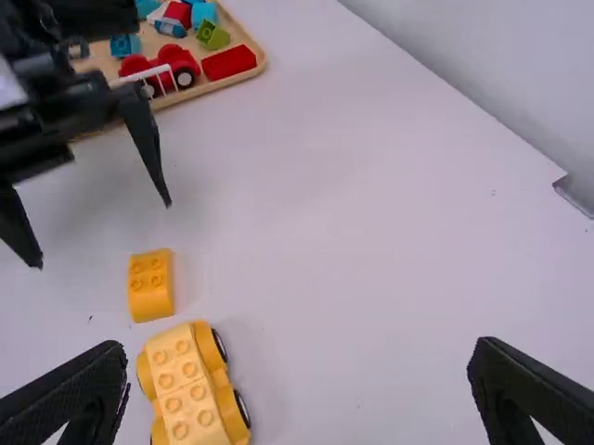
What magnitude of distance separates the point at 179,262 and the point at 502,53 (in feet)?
1.369

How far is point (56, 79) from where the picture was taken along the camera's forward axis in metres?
0.235

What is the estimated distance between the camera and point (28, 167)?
26.5 cm

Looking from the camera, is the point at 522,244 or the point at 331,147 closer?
the point at 522,244

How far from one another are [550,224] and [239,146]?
0.324 m

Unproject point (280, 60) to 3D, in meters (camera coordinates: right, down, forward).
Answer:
(-0.024, -0.229, 0.500)

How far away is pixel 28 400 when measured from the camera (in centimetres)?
6.4

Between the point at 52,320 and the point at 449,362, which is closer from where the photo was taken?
the point at 449,362

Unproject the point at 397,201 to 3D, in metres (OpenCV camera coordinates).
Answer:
(0.098, -0.025, 0.360)

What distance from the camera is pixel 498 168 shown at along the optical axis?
14.99 inches

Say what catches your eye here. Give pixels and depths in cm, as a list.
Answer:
- tray (219,84): 45.8 cm

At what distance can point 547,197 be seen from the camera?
35.9cm

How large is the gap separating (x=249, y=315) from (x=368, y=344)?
9.8 centimetres

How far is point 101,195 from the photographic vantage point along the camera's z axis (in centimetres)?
37.5

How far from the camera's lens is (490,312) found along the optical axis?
29.4 centimetres

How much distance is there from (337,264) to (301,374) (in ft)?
0.320

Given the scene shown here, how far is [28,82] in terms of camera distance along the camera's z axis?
189 mm

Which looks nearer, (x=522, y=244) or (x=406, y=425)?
(x=406, y=425)
